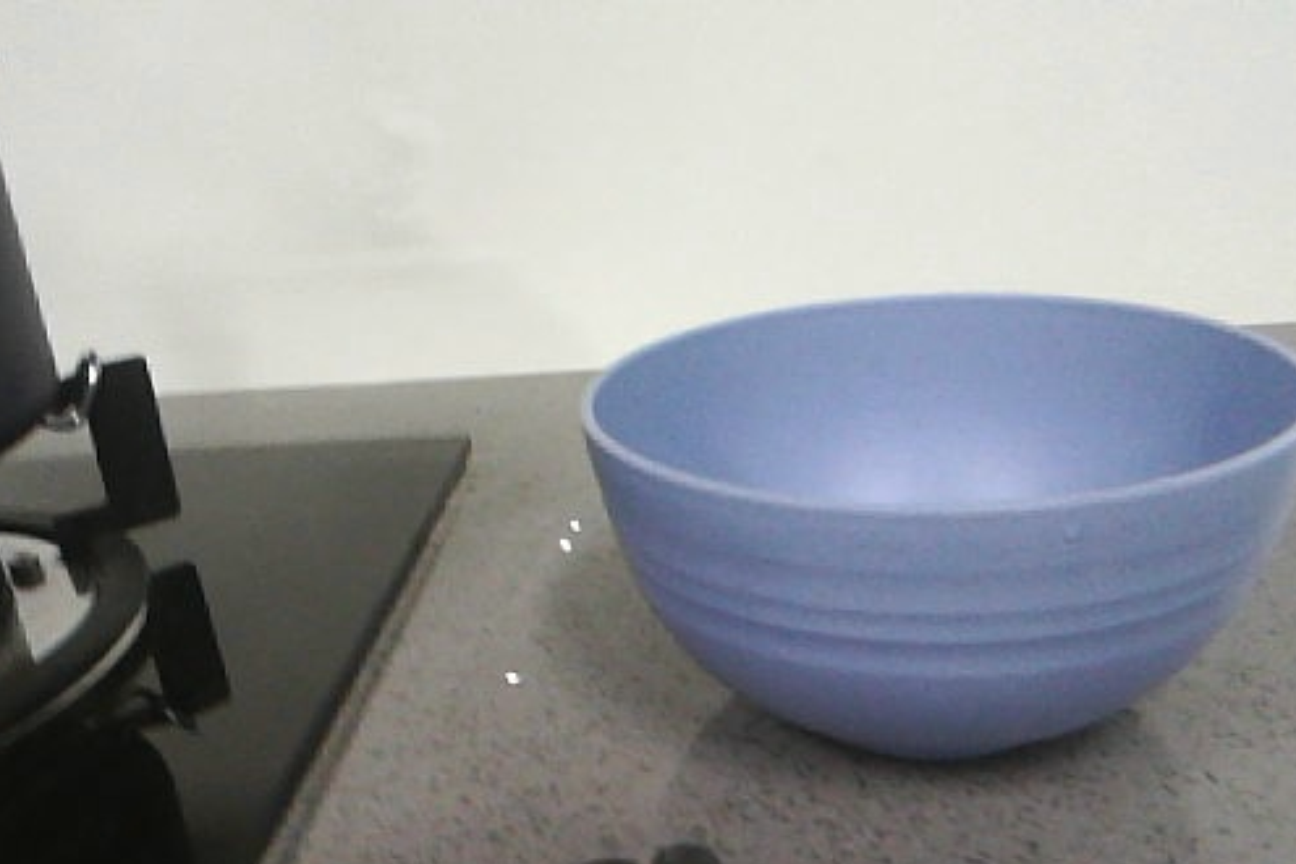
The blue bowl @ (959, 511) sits 20.5 cm from the camera.
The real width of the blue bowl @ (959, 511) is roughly 12.3 cm.
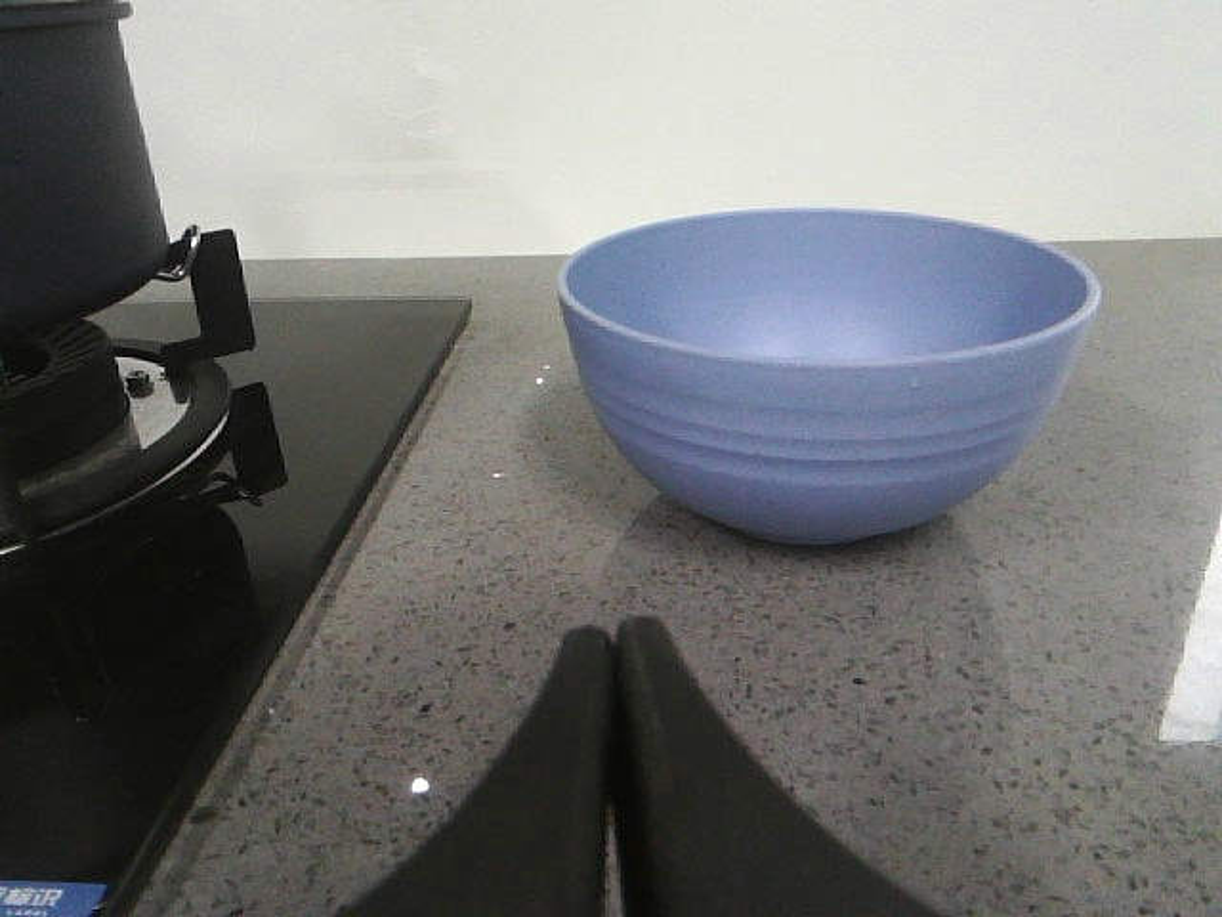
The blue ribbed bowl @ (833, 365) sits 20.5 cm from the camera.
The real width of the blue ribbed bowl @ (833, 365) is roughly 12.3 cm.
